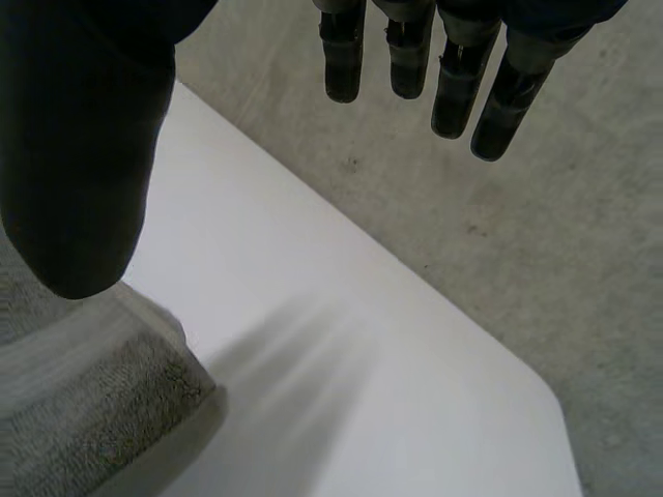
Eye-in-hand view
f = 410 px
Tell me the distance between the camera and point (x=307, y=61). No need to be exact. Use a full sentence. From the look of it, point (x=307, y=61) is 63 cm from the camera.
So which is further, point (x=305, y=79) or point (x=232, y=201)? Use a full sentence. Looking at point (x=305, y=79) and point (x=232, y=201), the one further back is point (x=305, y=79).
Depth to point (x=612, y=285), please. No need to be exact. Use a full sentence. The camera is separated from point (x=612, y=285) by 53 cm.
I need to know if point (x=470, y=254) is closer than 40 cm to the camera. No
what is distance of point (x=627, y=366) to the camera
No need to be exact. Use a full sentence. Point (x=627, y=366) has a depth from the camera of 55 cm.
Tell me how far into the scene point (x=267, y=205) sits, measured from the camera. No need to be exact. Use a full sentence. The scene depth at point (x=267, y=205) is 54 cm.
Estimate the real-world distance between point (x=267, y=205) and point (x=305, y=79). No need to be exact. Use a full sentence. A straight line from point (x=267, y=205) to point (x=305, y=79) would be 23 cm long.
